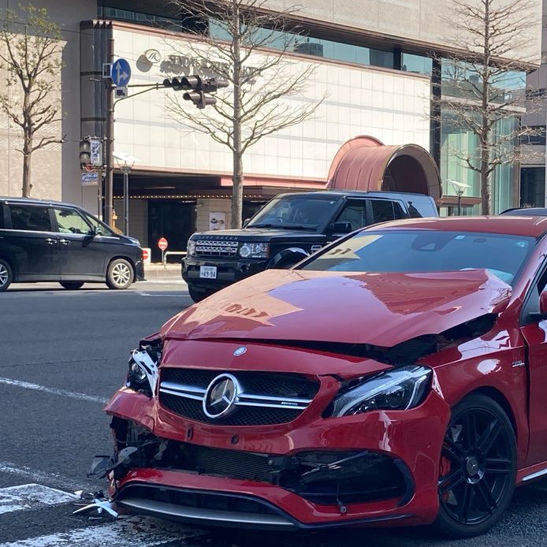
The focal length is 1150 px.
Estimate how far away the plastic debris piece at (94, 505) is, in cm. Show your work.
Edges: (73, 511), (118, 516)
Real span: about 22.6 cm
Span in pixels = sqrt((118 - 73)^2 + (516 - 511)^2) = 45 px
Distance from the camera = focal length * real span / span in pixels = 1150 * 22.6 / 45 = 577.6 cm
